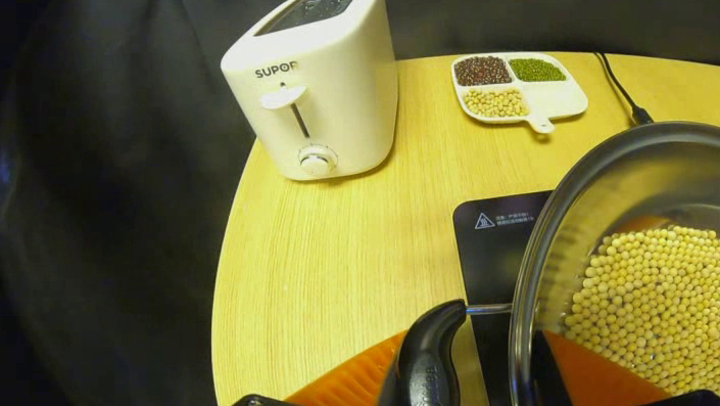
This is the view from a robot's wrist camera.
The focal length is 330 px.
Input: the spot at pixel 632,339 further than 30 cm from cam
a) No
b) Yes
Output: a
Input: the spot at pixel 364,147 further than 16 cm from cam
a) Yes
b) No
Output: a
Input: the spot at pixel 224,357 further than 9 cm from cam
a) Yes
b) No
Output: a
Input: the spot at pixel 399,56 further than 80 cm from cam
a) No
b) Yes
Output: a
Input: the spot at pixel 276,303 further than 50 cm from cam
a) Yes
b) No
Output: b
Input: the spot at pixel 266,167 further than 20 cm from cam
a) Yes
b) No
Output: a
